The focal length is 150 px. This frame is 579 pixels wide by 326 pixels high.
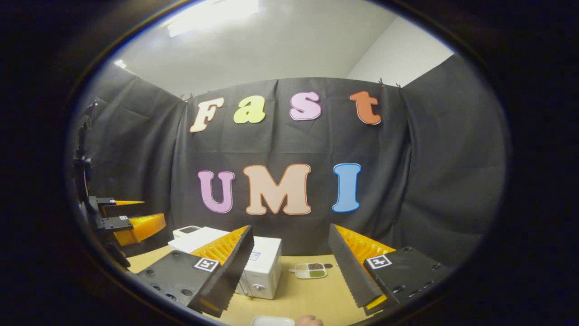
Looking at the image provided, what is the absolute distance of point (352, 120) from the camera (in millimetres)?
801

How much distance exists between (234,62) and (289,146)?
86.03 inches

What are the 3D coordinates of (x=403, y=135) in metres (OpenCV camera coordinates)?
(0.767, -0.236, 0.735)

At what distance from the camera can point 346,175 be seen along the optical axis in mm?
770

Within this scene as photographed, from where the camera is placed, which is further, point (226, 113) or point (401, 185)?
point (226, 113)

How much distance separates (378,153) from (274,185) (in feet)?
2.172

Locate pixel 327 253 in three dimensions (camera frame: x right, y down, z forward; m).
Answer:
(0.231, 0.615, 0.727)

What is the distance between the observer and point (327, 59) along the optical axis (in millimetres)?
1688

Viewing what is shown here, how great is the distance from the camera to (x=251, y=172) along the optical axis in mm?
810

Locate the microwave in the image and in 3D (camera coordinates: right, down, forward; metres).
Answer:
(262, 267), at (-0.087, 0.363, 0.345)

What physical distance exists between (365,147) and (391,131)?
10.30 inches

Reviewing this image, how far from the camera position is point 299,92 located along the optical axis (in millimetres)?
869

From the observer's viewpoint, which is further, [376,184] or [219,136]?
[219,136]

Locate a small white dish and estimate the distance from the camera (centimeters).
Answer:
[310,270], 55.8 centimeters

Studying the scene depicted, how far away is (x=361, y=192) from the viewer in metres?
0.754

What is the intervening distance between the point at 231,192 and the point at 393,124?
1.163 meters

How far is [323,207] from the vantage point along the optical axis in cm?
76.1

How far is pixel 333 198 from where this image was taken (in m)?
0.763
